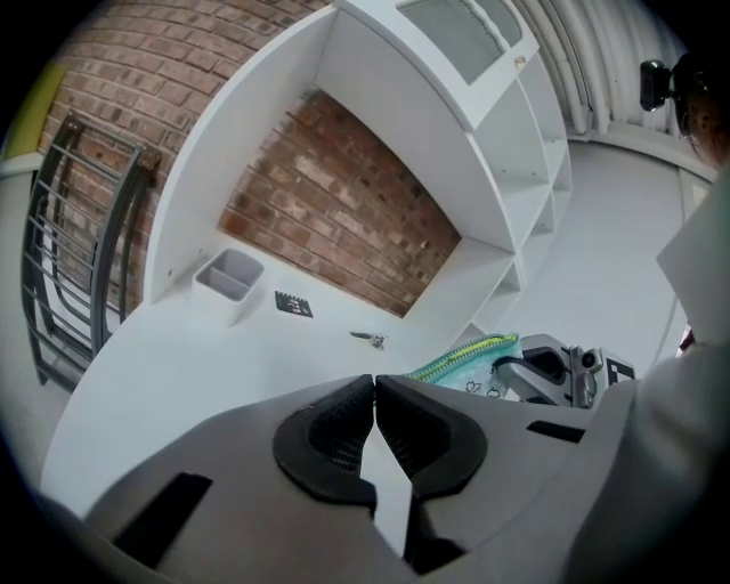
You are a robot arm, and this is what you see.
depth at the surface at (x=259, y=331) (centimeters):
28.9
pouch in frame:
True.
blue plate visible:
False.
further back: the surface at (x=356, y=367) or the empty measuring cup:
Not in the image.
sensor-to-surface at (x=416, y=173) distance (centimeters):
44.8
